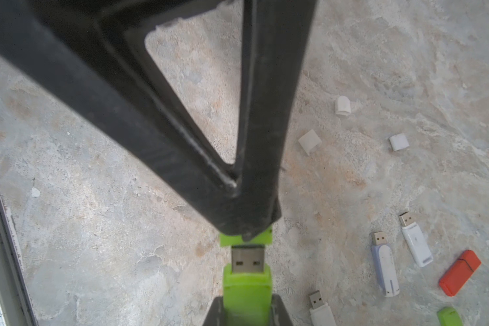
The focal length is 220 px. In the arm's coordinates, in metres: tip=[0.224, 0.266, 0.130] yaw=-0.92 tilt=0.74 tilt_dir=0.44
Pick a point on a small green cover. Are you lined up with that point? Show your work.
Small green cover: pixel (450, 321)
Going straight down, the gripper lands at: (247, 305)
Error right in the picture ≈ 0.239 m
Error up in the picture ≈ -0.048 m
Picture right, in the arm's axes = (cos(yaw), sin(yaw)) = (cos(-0.92), sin(-0.92)) = (0.606, -0.796)
Picture up, in the arm's axes = (-sin(yaw), cos(yaw)) = (0.796, 0.606)
Move = error right × picture right + error up × picture up = 0.239 × (0.606, -0.796) + (-0.048) × (0.796, 0.606) = (0.107, -0.219) m
Target = tip + move = (0.224, 0.266) + (0.107, -0.219) = (0.331, 0.047) m
Length of the move = √(0.107² + (-0.219)²) = 0.244 m
Lined up (within 0.02 m)? 0.244 ≥ 0.02, so no
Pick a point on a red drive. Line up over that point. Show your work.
Red drive: pixel (466, 265)
Going straight down, the gripper lands at: (247, 305)
Error right in the picture ≈ 0.268 m
Error up in the picture ≈ 0.005 m
Picture right, in the arm's axes = (cos(yaw), sin(yaw)) = (cos(-0.92), sin(-0.92)) = (0.606, -0.796)
Picture up, in the arm's axes = (-sin(yaw), cos(yaw)) = (0.796, 0.606)
Move = error right × picture right + error up × picture up = 0.268 × (0.606, -0.796) + 0.005 × (0.796, 0.606) = (0.166, -0.210) m
Target = tip + move = (0.224, 0.266) + (0.166, -0.210) = (0.390, 0.056) m
Length of the move = √(0.166² + (-0.210)²) = 0.268 m
Already lined up (within 0.02 m)? 0.268 ≥ 0.02, so no
